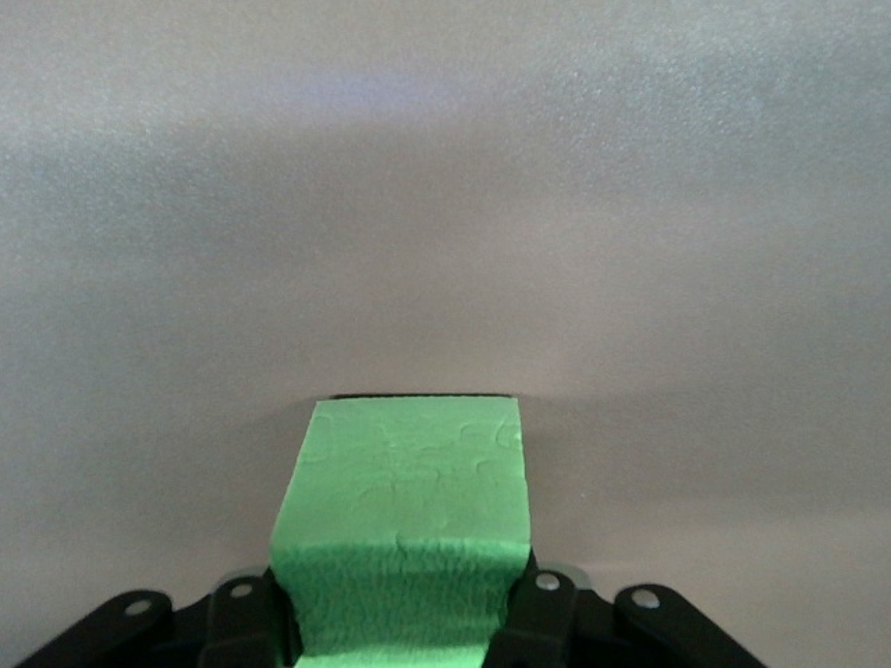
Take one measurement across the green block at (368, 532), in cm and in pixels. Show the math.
Real span ≈ 5.4 cm
Endpoints: (273, 532), (529, 532)
Apparent span = 529 − 273 = 256 px
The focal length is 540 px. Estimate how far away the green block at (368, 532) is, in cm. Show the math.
Depth = focal length × real span ÷ apparent span = 540 × 5.4 ÷ 256 = 11.4 cm
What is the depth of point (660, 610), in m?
0.102
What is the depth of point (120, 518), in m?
0.187
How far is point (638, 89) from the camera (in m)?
0.136
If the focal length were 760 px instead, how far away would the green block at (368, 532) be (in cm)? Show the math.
Depth = focal length × real span ÷ apparent span = 760 × 5.4 ÷ 256 = 16.0 cm
